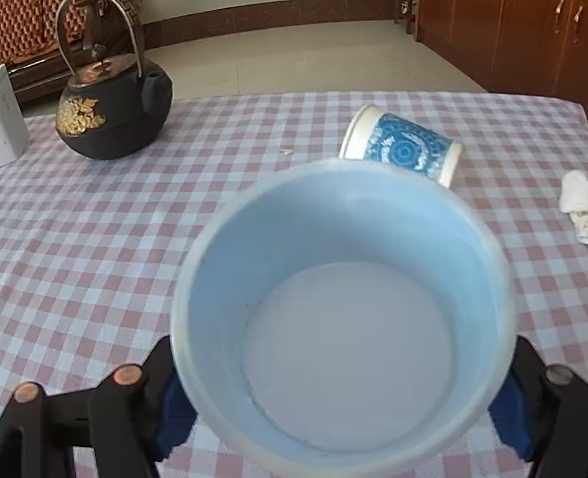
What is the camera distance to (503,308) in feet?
0.253

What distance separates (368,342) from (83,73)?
422 millimetres

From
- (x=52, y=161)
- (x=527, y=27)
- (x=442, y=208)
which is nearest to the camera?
(x=442, y=208)

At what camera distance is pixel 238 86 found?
1.623 meters

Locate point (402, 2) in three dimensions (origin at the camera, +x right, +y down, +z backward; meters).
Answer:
(0.671, -1.520, -2.034)

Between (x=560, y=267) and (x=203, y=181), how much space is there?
315 mm

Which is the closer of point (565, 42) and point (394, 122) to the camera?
point (394, 122)

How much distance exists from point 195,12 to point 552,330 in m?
2.598

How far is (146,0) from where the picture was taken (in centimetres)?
200.8

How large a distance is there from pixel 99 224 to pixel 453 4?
1826 millimetres

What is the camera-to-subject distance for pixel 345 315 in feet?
0.382

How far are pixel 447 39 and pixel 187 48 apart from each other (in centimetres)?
157.7

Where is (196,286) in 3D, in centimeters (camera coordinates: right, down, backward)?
(-2.4, 1.2, -9.2)

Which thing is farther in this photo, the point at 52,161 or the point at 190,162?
the point at 52,161

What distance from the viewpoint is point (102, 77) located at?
0.337 m

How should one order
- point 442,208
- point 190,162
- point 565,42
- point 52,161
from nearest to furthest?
1. point 442,208
2. point 190,162
3. point 52,161
4. point 565,42

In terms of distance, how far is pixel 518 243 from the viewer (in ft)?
0.830

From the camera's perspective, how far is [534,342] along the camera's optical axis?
0.643 ft

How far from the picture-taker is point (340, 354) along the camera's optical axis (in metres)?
0.110

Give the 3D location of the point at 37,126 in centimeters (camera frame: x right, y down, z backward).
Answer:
(-43.0, -16.8, -50.2)

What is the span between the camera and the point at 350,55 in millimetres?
1809

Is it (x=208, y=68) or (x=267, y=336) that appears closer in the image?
(x=267, y=336)

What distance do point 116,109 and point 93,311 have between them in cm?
20.5
